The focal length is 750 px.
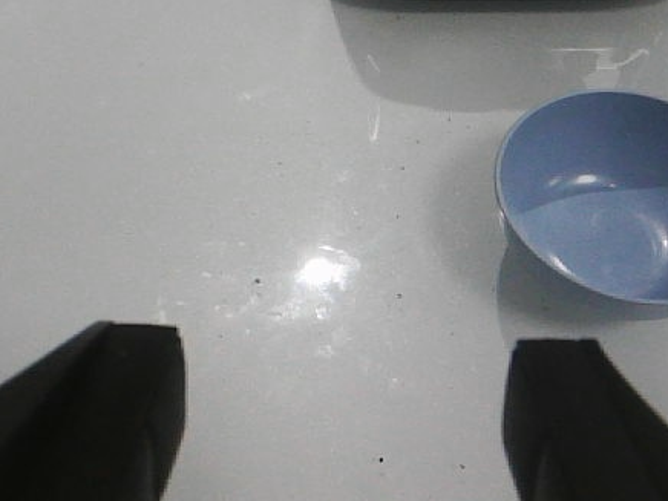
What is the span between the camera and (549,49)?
0.51 m

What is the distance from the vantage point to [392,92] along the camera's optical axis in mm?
489

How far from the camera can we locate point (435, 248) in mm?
423

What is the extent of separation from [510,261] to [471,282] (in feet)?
0.09

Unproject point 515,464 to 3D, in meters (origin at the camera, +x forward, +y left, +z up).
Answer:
(0.108, -0.026, -0.030)

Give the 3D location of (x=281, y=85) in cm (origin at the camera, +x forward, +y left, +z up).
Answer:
(49.5, 3.5, 11.0)

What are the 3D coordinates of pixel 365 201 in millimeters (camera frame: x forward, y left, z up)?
(442, -19, 29)

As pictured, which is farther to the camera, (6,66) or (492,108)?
(6,66)

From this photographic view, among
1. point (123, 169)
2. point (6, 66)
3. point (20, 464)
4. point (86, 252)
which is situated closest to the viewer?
point (20, 464)

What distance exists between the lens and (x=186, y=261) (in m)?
0.42

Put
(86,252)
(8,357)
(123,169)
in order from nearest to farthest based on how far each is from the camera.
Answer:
(8,357), (86,252), (123,169)

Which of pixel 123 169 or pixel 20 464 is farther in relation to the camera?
pixel 123 169

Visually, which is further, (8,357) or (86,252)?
(86,252)

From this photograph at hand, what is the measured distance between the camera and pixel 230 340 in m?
0.40

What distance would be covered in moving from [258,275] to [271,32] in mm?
198

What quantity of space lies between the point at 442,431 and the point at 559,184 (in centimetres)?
16.2

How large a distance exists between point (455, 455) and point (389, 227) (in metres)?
0.13

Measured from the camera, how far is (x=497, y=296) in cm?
40.5

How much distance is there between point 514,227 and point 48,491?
0.30m

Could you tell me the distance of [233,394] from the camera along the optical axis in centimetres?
38.0

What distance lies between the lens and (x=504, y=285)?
0.41 m

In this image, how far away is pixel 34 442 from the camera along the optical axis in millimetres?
87

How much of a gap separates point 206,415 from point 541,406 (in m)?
0.30
